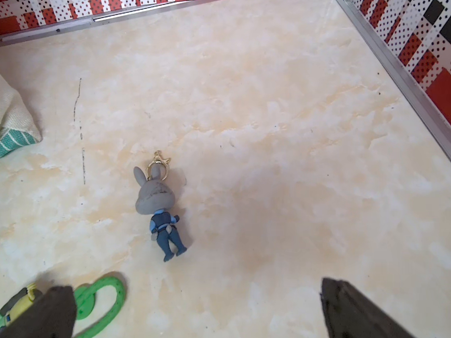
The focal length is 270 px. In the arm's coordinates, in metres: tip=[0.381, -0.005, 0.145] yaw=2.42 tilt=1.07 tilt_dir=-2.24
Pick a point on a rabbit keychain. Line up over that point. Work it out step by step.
Rabbit keychain: at (160, 206)
Spot straight below the gripper: (215, 330)
Offset right in the image ≈ -0.044 m
Offset up in the image ≈ 0.085 m
Image right, in the arm's axes = (cos(yaw), sin(yaw)) = (cos(2.42), sin(2.42)) = (-0.751, 0.661)
Image up, in the arm's axes = (-sin(yaw), cos(yaw)) = (-0.661, -0.751)
Move = offset right × image right + offset up × image up = -0.044 × (-0.751, 0.661) + 0.085 × (-0.661, -0.751) = (-0.023, -0.093) m
Target = tip + move = (0.381, -0.005) + (-0.023, -0.093) = (0.358, -0.098) m
Length of the move = √((-0.023)² + (-0.093)²) = 0.096 m
Lined up before the move (within 0.02 m)? 0.096 ≥ 0.02, so no
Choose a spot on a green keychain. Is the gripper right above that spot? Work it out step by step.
Green keychain: at (85, 302)
Spot straight below the gripper: (215, 330)
Offset right in the image ≈ -0.104 m
Offset up in the image ≈ 0.017 m
Image right, in the arm's axes = (cos(yaw), sin(yaw)) = (cos(2.42), sin(2.42)) = (-0.751, 0.661)
Image up, in the arm's axes = (-sin(yaw), cos(yaw)) = (-0.661, -0.751)
Move = offset right × image right + offset up × image up = -0.104 × (-0.751, 0.661) + 0.017 × (-0.661, -0.751) = (0.067, -0.082) m
Target = tip + move = (0.381, -0.005) + (0.067, -0.082) = (0.448, -0.087) m
Length of the move = √(0.067² + (-0.082)²) = 0.106 m
Lined up (within 0.02 m)? 0.106 ≥ 0.02, so no
